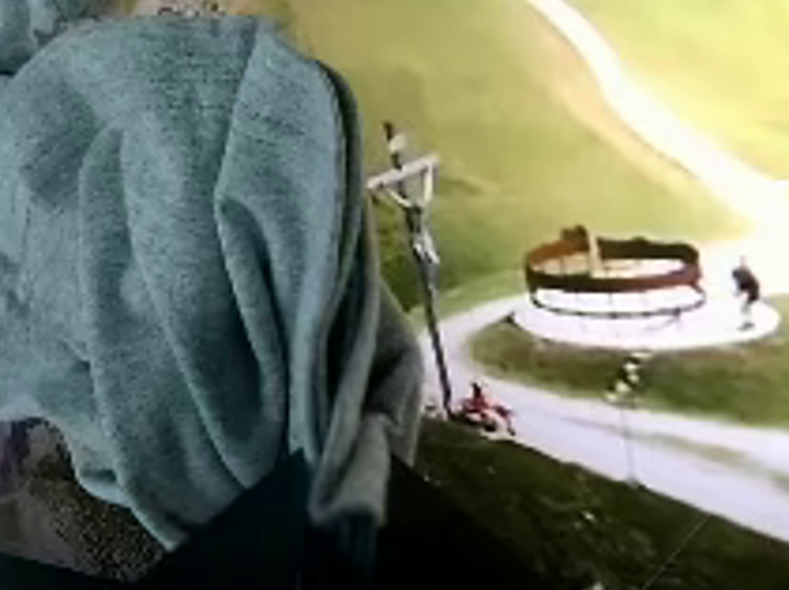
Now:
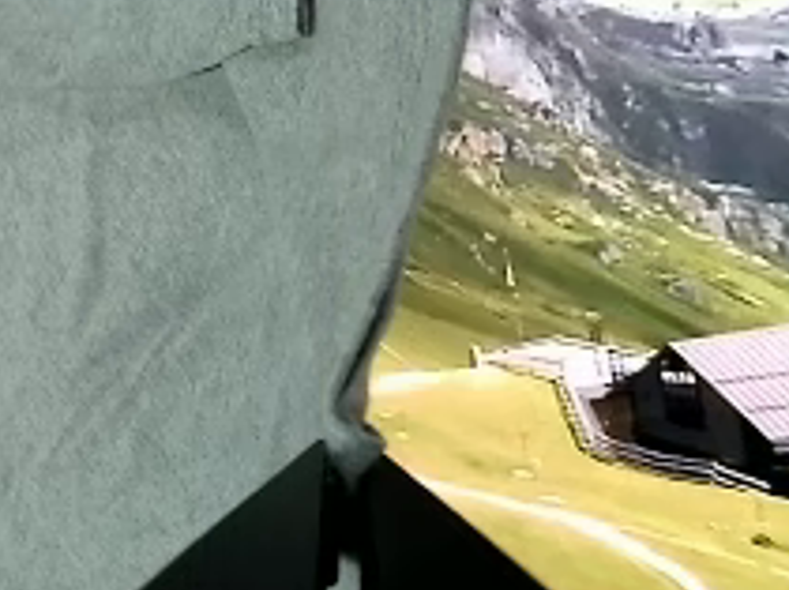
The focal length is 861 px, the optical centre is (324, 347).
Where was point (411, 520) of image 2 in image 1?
on the gripper
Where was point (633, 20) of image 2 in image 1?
out of view
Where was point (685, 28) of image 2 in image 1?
out of view
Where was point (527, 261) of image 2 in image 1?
out of view
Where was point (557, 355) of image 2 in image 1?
out of view
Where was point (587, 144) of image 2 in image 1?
out of view
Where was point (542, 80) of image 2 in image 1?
out of view
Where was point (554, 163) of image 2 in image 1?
out of view
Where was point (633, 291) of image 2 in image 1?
out of view
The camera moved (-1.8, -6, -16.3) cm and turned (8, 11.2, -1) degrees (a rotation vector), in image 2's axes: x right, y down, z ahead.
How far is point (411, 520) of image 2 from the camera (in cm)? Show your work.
Same point in image 1: it moves with the camera, so can't triangulate
Depth by eye ≈ 15.0 cm
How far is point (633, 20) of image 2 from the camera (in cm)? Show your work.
Same point in image 1: out of view, so can't triangulate
Depth by eye ≈ 32.1 cm
